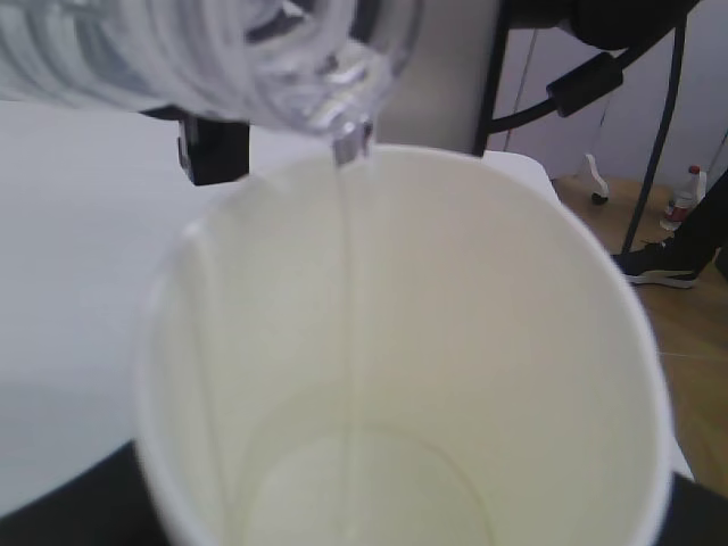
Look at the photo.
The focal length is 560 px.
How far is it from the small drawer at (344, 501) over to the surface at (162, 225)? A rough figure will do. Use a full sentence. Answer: I can't see the small drawer here.
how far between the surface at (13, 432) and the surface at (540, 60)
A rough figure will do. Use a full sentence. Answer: As the crow flies, the surface at (13, 432) to the surface at (540, 60) is 6 ft.
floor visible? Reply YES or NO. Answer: YES
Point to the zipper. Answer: I can't find the zipper in this picture.
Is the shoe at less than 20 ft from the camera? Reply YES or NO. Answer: YES
